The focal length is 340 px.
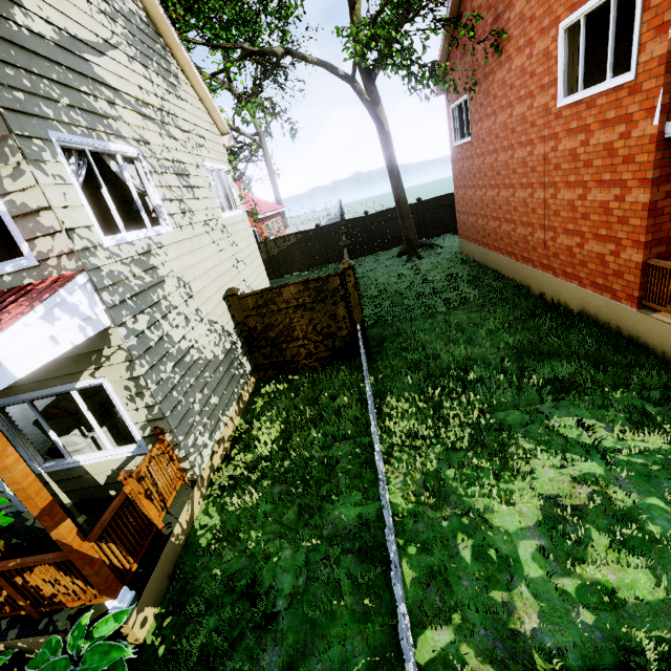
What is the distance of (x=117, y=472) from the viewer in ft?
17.8

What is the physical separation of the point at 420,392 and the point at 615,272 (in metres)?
4.38

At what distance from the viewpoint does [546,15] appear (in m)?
6.79

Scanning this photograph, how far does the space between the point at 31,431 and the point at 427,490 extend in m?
9.82

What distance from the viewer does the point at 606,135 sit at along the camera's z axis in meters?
5.98

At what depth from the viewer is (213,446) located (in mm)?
6105

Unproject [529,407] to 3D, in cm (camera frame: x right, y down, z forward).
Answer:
(316, 117, 546)

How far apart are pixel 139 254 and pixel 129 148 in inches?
73.9

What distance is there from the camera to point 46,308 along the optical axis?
349 cm

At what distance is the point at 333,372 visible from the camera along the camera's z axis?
8.25m

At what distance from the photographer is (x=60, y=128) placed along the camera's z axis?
420cm

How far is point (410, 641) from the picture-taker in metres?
3.06

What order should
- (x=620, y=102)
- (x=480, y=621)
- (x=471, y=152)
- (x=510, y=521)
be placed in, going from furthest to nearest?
(x=471, y=152) → (x=620, y=102) → (x=510, y=521) → (x=480, y=621)

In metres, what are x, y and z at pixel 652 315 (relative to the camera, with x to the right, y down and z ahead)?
(5.55, -0.36, 5.88)

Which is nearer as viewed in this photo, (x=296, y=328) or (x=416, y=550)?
(x=416, y=550)

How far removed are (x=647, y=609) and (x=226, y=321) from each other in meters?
7.75

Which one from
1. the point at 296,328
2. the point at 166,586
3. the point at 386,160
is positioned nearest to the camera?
the point at 166,586

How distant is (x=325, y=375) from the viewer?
27.1ft

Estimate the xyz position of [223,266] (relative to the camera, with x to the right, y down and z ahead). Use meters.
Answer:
(-2.80, -1.72, 8.41)

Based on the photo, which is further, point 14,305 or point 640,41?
point 640,41

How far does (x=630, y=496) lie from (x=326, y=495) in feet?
12.4

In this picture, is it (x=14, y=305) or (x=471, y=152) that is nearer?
(x=14, y=305)

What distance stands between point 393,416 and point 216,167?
8326 millimetres
